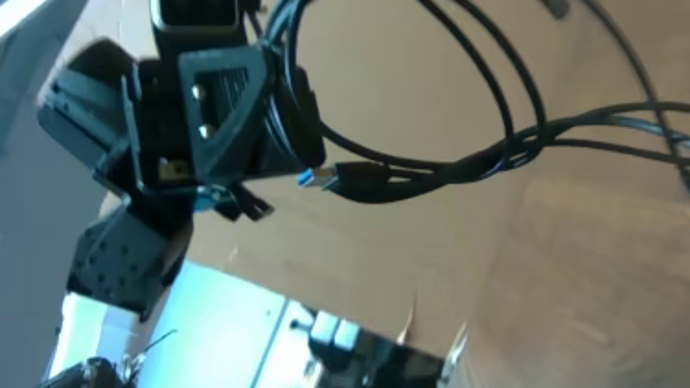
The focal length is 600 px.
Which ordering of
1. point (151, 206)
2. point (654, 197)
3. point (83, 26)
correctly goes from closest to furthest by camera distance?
1. point (151, 206)
2. point (654, 197)
3. point (83, 26)

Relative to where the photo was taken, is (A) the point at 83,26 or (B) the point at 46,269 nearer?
(A) the point at 83,26

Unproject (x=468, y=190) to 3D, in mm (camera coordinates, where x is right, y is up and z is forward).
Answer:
(226, 7, 1074)

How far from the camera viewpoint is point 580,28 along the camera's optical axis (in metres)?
1.053

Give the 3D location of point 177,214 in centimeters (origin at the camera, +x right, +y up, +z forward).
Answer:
(-10.8, -1.3, 41.6)

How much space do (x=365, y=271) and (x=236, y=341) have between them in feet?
9.368

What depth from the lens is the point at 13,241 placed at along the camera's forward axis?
12.366ft

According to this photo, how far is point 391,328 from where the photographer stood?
109.6cm

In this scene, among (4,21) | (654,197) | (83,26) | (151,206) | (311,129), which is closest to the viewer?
(311,129)

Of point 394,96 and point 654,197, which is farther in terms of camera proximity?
point 394,96

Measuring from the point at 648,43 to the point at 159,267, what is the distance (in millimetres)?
713

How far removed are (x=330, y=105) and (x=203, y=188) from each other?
0.706 m

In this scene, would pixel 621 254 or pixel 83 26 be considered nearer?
pixel 621 254

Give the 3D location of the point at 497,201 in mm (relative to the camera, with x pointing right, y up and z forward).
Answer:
(281, -14, 1074)

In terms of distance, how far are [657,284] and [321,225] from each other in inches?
24.34

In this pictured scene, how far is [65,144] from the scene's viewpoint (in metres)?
0.407

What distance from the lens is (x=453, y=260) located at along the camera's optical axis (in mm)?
1082

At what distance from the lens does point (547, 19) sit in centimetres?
105.1

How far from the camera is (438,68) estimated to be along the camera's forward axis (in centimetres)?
105.7

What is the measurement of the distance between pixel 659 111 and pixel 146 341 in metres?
0.593

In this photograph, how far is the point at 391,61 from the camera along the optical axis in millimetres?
1055

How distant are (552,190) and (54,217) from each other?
3471mm

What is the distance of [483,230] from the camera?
1.078 meters
